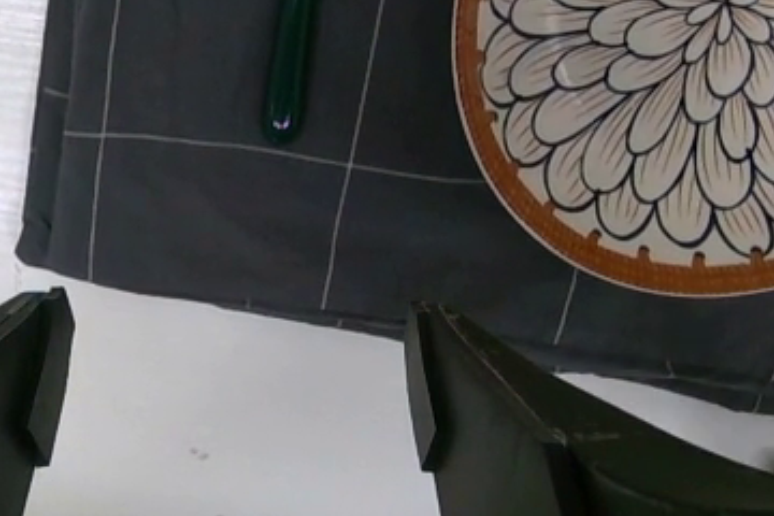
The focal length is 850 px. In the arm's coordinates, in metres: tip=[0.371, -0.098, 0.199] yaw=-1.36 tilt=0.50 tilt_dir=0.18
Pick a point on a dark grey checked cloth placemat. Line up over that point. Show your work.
Dark grey checked cloth placemat: pixel (160, 194)
Going straight down, the gripper lands at: (245, 86)
Offset right in the picture ≈ -0.034 m
Offset up in the picture ≈ -0.043 m
Picture right, in the arm's axes = (cos(yaw), sin(yaw)) = (cos(-1.36), sin(-1.36)) = (0.209, -0.978)
Picture up, in the arm's axes = (-sin(yaw), cos(yaw)) = (0.978, 0.209)
Move = offset right × picture right + offset up × picture up = -0.034 × (0.209, -0.978) + (-0.043) × (0.978, 0.209) = (-0.049, 0.024) m
Target = tip + move = (0.371, -0.098) + (-0.049, 0.024) = (0.322, -0.074) m
Length of the move = √((-0.049)² + 0.024²) = 0.055 m
Lined up before moving (within 0.02 m)? 0.055 ≥ 0.02, so no
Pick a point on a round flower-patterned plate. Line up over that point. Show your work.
Round flower-patterned plate: pixel (704, 48)
Going straight down, the gripper lands at: (245, 86)
Offset right in the picture ≈ 0.166 m
Offset up in the picture ≈ 0.017 m
Picture right, in the arm's axes = (cos(yaw), sin(yaw)) = (cos(-1.36), sin(-1.36)) = (0.209, -0.978)
Picture up, in the arm's axes = (-sin(yaw), cos(yaw)) = (0.978, 0.209)
Move = offset right × picture right + offset up × picture up = 0.166 × (0.209, -0.978) + 0.017 × (0.978, 0.209) = (0.051, -0.159) m
Target = tip + move = (0.371, -0.098) + (0.051, -0.159) = (0.422, -0.257) m
Length of the move = √(0.051² + (-0.159)²) = 0.167 m
Lined up before moving (within 0.02 m)? 0.167 ≥ 0.02, so no
